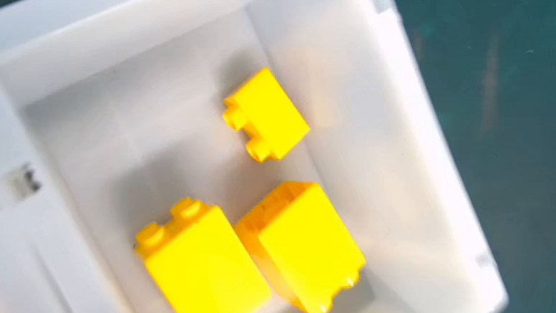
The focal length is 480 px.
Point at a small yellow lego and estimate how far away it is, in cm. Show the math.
Position in the image: (199, 264)
Endpoints: (165, 295), (242, 244)
Span in the image = √((242 - 165)² + (295 - 244)²) = 92 px
Real span ≈ 3.1 cm
Depth = focal length × real span / span in the image = 480 × 3.1 / 92 = 16.2 cm
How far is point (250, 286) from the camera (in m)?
0.18
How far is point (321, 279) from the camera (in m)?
0.19
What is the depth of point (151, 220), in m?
0.19
